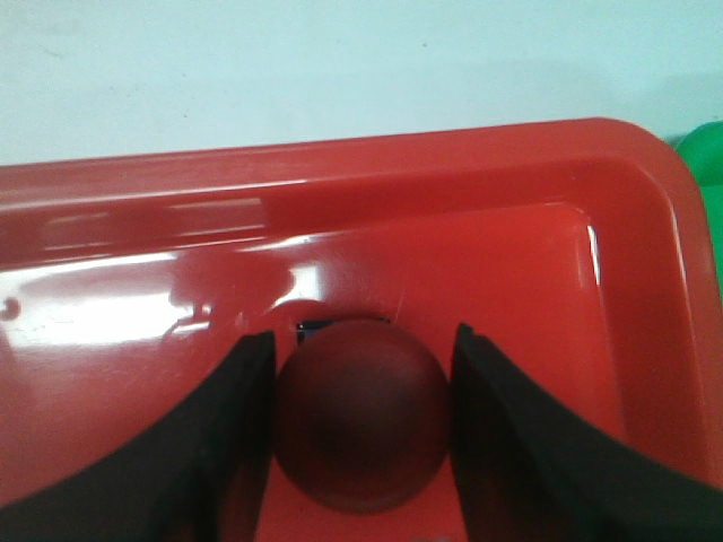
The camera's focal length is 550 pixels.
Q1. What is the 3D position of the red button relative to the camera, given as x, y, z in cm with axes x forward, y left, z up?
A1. (10.7, 0.0, -3.3)

